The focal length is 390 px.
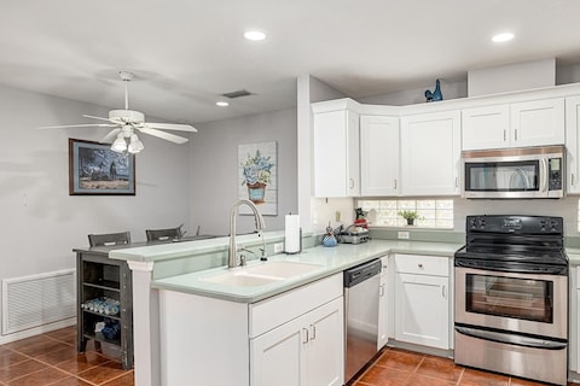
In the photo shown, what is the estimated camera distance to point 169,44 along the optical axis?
3.00 metres

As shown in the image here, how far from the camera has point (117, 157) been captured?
5101 mm

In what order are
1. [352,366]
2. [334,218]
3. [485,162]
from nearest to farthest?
[352,366] < [485,162] < [334,218]

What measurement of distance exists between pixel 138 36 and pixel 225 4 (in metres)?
0.84

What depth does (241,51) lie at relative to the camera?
3117 mm

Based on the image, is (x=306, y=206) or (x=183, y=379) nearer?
(x=183, y=379)

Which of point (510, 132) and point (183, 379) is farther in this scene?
point (510, 132)

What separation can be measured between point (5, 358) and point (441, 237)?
4155mm

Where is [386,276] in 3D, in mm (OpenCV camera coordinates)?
(853, 744, 3377)

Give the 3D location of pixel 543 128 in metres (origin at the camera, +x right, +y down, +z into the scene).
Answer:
(2.10, -0.54, 3.09)

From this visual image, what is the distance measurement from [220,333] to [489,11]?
2.46 meters

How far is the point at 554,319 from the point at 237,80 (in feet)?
11.1

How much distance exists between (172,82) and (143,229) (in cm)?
231

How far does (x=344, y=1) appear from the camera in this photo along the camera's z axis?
7.61ft

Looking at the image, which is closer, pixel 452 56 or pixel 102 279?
pixel 452 56

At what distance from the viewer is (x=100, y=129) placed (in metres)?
4.97

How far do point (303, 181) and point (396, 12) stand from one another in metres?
1.73

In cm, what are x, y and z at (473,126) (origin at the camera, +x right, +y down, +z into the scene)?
(164, -60, 340)

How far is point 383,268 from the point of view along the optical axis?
10.9ft

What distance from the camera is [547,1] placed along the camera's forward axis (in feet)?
7.32

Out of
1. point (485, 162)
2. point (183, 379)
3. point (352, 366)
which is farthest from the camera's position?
point (485, 162)

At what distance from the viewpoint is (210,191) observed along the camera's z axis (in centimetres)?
595

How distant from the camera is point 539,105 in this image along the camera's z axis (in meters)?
3.10
